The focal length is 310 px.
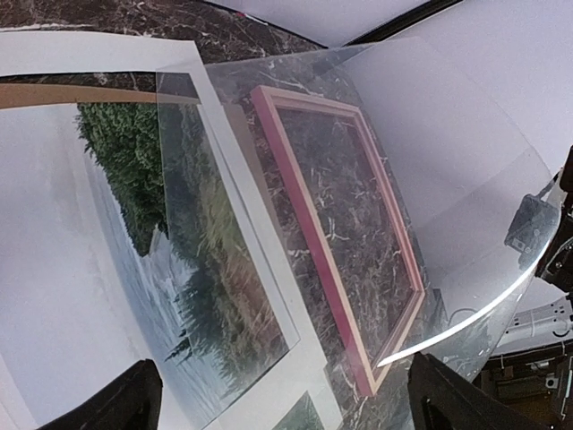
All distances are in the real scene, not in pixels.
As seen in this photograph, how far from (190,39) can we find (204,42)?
0.076 feet

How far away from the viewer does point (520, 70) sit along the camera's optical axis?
1.733ft

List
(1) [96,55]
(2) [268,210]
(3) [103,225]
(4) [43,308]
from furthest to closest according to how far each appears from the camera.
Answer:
1. (2) [268,210]
2. (1) [96,55]
3. (3) [103,225]
4. (4) [43,308]

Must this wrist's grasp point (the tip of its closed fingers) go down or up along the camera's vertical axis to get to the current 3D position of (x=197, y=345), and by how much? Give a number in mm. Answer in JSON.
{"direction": "down", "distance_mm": 46}

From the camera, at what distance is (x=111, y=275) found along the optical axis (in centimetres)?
18.6

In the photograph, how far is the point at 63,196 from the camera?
0.172 metres

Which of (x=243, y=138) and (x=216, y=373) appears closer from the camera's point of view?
(x=216, y=373)

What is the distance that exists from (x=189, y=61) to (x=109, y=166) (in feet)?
0.546

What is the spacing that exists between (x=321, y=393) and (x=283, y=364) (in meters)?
0.075

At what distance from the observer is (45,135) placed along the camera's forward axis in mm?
169

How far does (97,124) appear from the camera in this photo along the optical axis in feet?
0.669

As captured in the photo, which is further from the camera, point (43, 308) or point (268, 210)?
point (268, 210)

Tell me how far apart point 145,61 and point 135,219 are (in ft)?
0.531

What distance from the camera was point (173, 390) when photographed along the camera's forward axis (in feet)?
0.624

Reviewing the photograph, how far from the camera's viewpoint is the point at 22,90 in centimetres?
15.9

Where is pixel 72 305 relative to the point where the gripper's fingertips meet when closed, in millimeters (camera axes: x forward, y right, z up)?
(66, -133, -3)

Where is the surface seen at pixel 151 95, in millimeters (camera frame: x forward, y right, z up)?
(252, -117, 111)

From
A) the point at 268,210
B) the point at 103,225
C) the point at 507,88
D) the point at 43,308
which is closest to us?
the point at 43,308

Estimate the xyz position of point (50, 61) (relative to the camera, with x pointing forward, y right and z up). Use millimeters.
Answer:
(180, -185, 126)

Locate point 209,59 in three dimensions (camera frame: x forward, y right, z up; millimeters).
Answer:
(327, -83, 186)

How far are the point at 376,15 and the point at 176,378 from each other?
0.803 meters

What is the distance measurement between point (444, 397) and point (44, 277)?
21.0cm

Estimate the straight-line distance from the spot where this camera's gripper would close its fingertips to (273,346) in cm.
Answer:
19.4

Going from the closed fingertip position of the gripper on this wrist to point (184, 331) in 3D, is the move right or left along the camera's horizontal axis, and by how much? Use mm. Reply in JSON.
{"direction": "left", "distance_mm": 73}

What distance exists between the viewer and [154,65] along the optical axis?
0.263 meters

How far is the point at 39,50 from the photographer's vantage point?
0.172 metres

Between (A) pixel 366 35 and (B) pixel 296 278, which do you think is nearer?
(B) pixel 296 278
